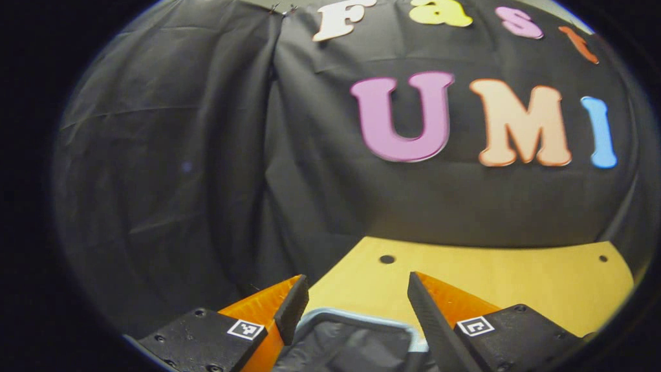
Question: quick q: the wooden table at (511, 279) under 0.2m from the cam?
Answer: no

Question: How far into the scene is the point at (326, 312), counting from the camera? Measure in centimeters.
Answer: about 33.9cm

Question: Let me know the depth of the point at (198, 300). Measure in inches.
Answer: about 21.6in

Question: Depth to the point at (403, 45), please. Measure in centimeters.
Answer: about 52.1cm

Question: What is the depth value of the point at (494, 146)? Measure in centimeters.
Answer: about 45.9cm

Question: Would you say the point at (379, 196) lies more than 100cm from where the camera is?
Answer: no

